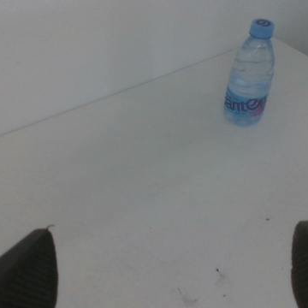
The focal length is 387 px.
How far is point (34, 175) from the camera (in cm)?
55.8
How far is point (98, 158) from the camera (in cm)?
58.2
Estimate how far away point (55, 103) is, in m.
0.64
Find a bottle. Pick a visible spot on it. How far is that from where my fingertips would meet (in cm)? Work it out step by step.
Where the fingertips would meet: pixel (174, 254), depth ≈ 11.9 cm
Bottle: pixel (249, 76), depth ≈ 55.5 cm
Forward = object depth - fingertip depth = 55.5 - 11.9 = 43.6 cm
Right of the fingertips ≈ 12.1 cm
Down from the fingertips ≈ -14.2 cm
Distance = √(forward² + right² + down²) = √(43.6² + 12.1² + (-14.2)²) = 47.4 cm
